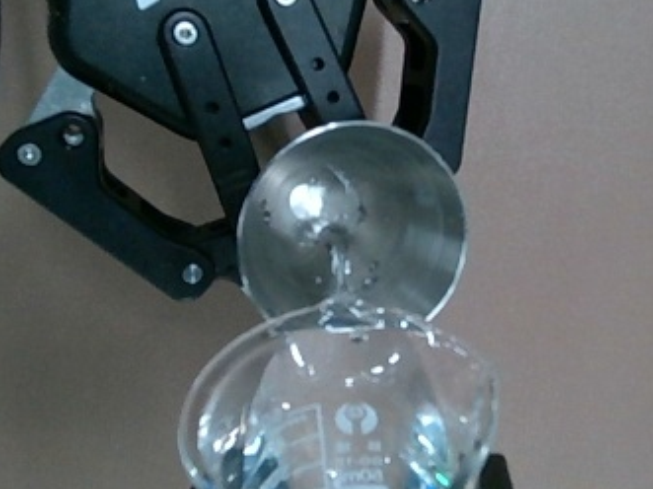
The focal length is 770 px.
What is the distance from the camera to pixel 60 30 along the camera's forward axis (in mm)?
159

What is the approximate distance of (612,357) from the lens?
1.029 ft

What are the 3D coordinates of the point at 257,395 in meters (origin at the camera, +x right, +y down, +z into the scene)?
(-0.012, 0.027, 0.140)

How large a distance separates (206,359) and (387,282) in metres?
0.15

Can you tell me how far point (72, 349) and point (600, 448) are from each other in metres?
0.22

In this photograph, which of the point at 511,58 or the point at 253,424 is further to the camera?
the point at 511,58

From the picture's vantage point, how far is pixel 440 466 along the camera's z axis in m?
0.13

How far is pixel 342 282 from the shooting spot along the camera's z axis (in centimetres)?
17.1

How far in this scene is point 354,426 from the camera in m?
0.14

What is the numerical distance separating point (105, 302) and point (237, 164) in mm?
152

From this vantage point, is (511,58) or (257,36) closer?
(257,36)

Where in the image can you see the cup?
(356, 219)

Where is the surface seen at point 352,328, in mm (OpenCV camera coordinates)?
(5, 15, 142)

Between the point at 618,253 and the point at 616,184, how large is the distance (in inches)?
1.15

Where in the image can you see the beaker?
[338, 470]

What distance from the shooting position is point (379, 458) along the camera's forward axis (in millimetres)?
133

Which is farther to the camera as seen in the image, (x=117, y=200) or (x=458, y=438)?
(x=117, y=200)

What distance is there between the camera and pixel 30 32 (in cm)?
27.0

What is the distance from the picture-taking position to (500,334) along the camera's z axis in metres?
0.31
